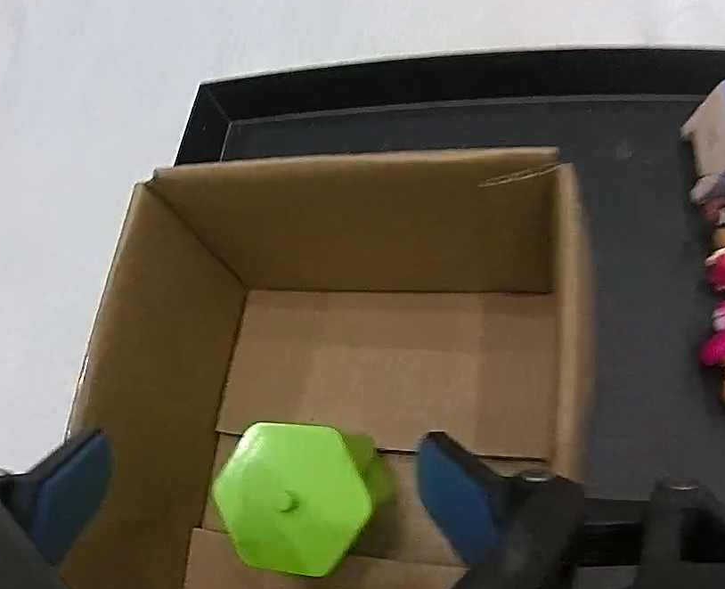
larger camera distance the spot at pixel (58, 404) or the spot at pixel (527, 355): spot at pixel (58, 404)
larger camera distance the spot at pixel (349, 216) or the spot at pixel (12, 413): spot at pixel (12, 413)
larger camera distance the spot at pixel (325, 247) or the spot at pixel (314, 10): spot at pixel (314, 10)
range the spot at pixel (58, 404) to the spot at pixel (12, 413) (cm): 4
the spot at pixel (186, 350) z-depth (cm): 25
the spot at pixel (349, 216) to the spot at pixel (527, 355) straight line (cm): 9
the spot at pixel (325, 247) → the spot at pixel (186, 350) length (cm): 7
